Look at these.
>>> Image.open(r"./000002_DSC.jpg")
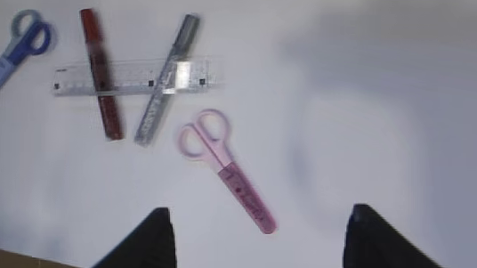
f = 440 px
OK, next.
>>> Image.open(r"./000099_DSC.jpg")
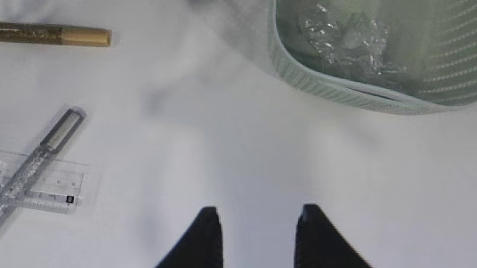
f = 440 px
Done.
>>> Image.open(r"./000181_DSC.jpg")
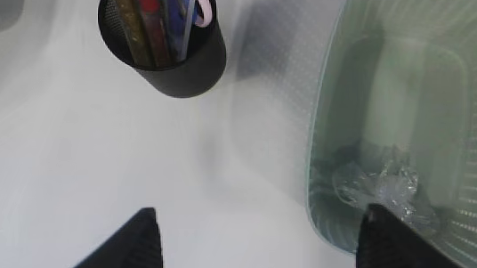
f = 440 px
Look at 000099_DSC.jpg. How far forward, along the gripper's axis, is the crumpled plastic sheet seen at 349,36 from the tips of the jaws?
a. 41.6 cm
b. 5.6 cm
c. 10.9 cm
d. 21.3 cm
d
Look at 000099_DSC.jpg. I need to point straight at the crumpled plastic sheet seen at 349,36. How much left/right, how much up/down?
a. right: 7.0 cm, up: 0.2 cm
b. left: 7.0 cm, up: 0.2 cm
a
